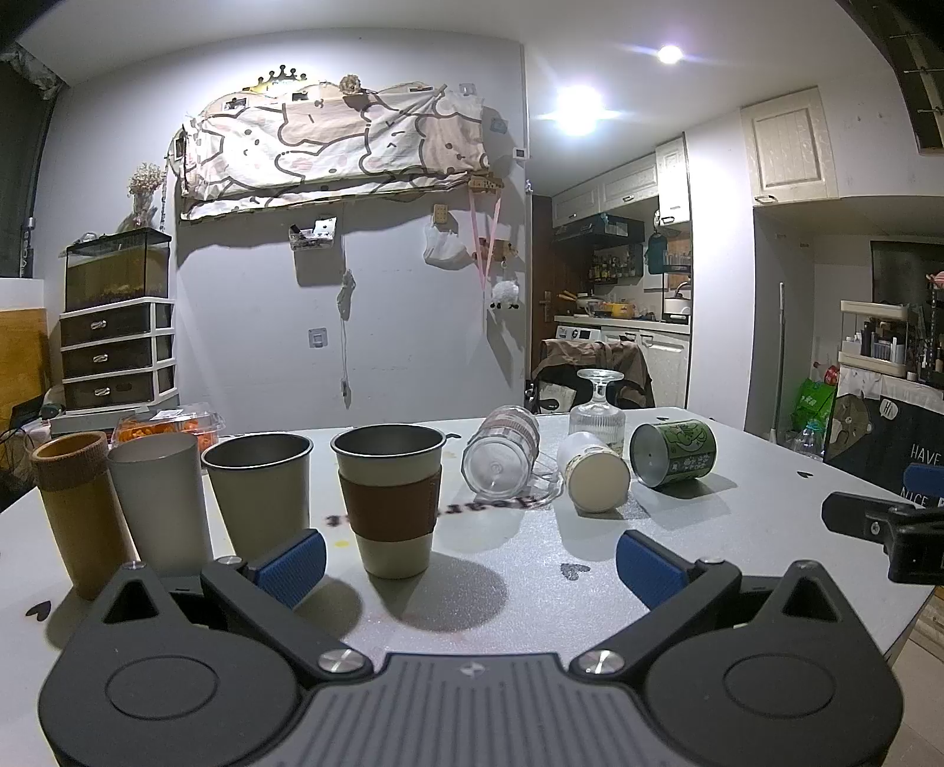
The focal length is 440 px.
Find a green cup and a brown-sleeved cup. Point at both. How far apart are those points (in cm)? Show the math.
Green cup: at (673, 451), depth ≈ 45.5 cm
Brown-sleeved cup: at (388, 464), depth ≈ 28.6 cm
Difference across the image ≈ 27.9 cm
Depth difference = 45.5 - 28.6 = 16.9 cm
Total distance = √(difference across the image² + depth difference²) = √(27.9² + 16.9²) = 32.6 cm
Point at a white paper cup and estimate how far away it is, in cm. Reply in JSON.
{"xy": [155, 472], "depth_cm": 24.0}
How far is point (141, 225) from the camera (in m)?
0.921
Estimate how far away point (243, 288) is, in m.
1.150
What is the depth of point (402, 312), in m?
1.302
